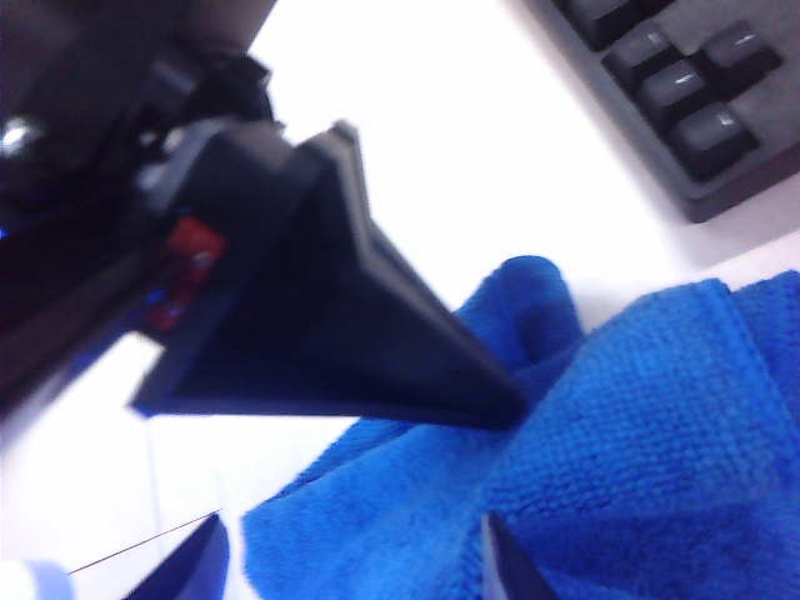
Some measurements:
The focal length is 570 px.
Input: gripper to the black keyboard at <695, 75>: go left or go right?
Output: right
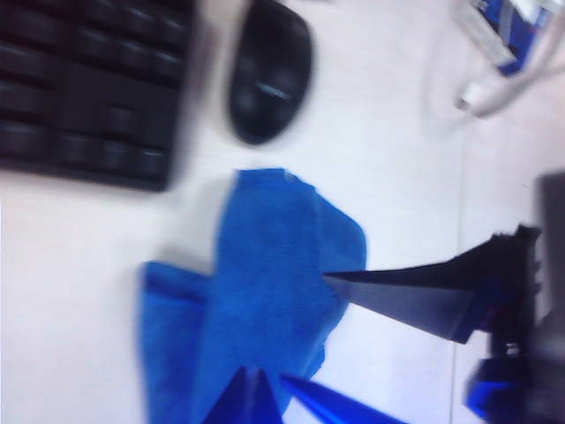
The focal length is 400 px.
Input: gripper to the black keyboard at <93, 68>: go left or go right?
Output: left
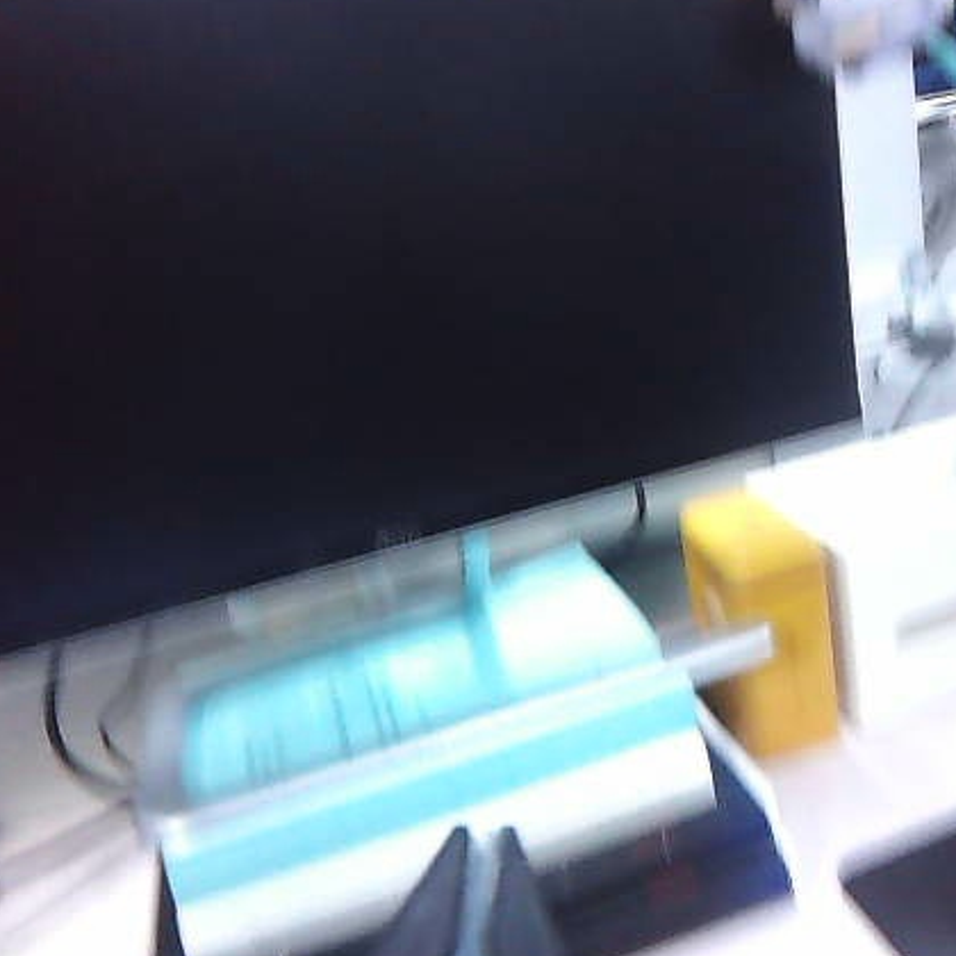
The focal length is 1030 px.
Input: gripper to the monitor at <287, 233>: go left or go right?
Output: left
